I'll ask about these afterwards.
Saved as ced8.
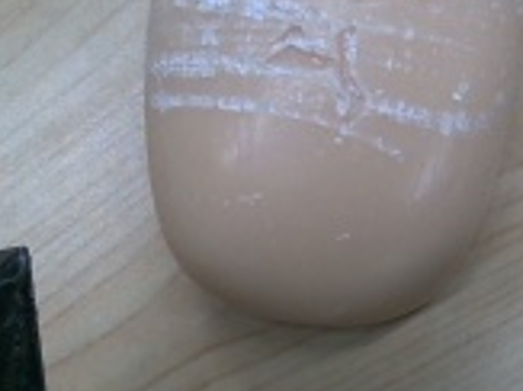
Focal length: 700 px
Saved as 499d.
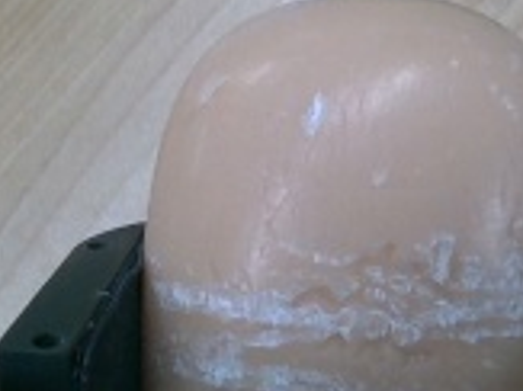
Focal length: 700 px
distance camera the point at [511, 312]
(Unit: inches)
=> approximately 2.8 in
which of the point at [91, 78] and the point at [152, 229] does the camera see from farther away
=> the point at [91, 78]
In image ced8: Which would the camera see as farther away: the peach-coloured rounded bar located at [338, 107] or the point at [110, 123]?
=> the point at [110, 123]
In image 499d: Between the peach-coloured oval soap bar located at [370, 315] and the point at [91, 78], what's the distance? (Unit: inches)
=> approximately 4.5 in
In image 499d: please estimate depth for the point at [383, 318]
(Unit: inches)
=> approximately 2.7 in
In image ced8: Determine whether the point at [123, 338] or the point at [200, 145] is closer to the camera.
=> the point at [200, 145]
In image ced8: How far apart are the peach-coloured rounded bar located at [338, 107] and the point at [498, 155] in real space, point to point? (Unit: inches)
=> approximately 1.0 in
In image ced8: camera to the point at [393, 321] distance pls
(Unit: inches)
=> approximately 5.0 in
